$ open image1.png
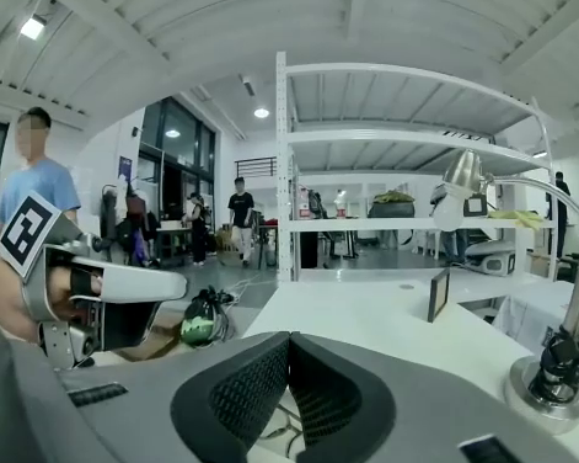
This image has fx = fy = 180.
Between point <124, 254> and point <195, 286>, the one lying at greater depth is point <124, 254>.
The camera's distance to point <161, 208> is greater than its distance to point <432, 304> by 3.53 meters.
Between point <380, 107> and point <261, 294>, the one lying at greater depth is point <261, 294>.
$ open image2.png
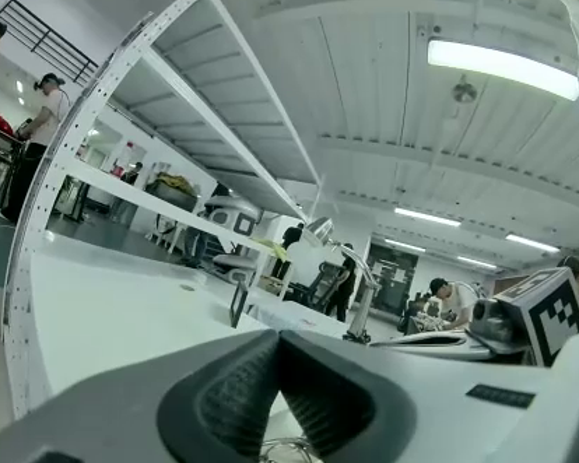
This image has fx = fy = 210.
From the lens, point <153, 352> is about 0.29 meters away.
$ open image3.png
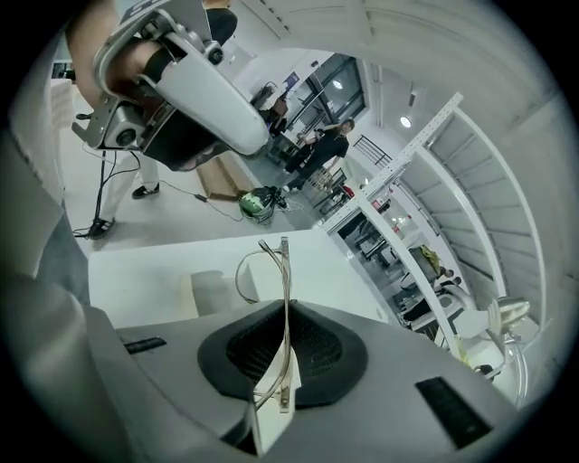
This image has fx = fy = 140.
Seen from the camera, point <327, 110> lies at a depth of 3.76 meters.
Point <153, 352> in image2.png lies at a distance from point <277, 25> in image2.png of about 2.36 meters.
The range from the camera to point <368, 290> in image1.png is 0.63 meters.
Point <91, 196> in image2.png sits 3.74 meters from the camera.
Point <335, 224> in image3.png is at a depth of 0.73 meters.
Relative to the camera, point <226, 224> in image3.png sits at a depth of 1.38 meters.
